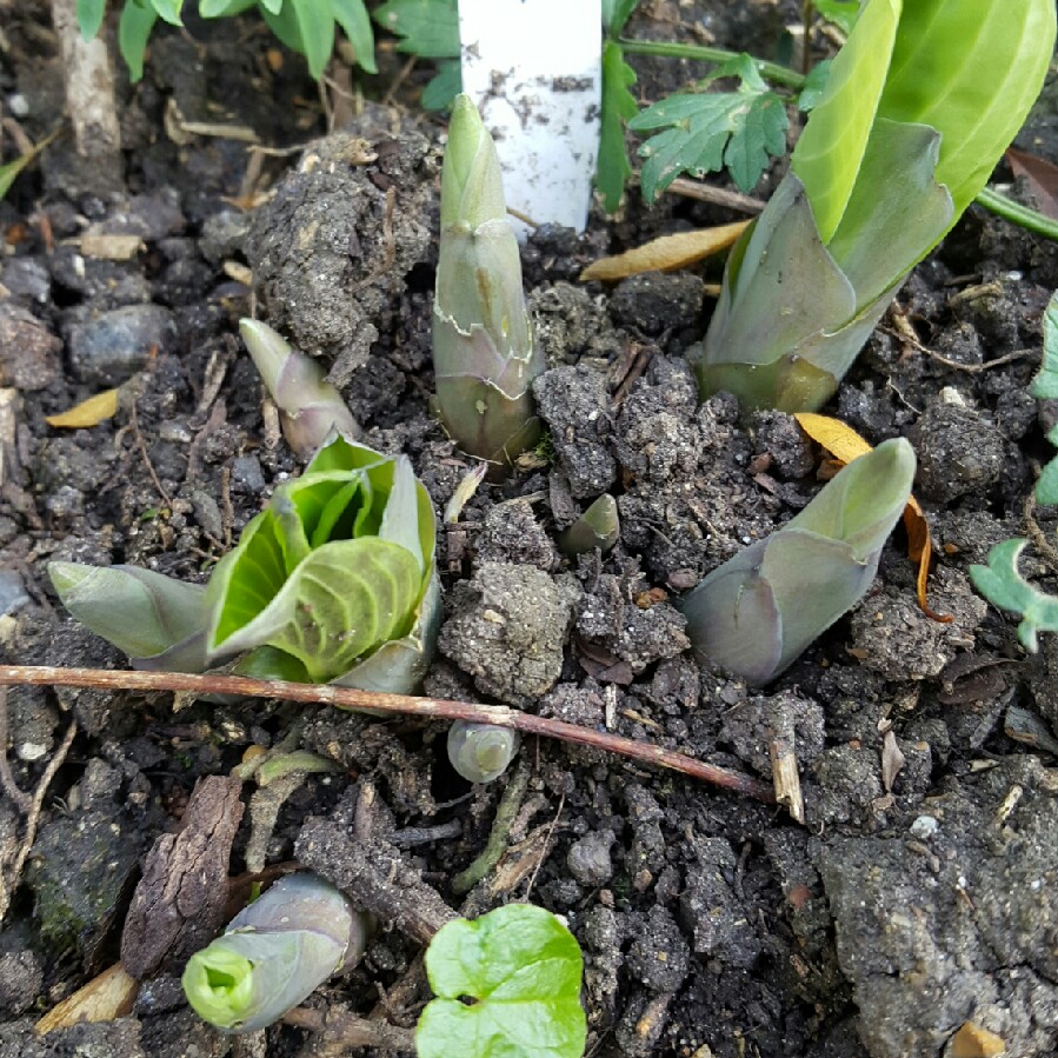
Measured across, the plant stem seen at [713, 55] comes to 0.2 cm.
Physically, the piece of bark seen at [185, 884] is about 2.9 cm in length.
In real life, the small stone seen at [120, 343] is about 1.9 cm long.
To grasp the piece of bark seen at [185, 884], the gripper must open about 1.2 cm.
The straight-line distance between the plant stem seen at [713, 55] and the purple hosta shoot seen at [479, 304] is 7.5 cm.
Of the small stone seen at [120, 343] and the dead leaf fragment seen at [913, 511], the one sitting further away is the small stone.
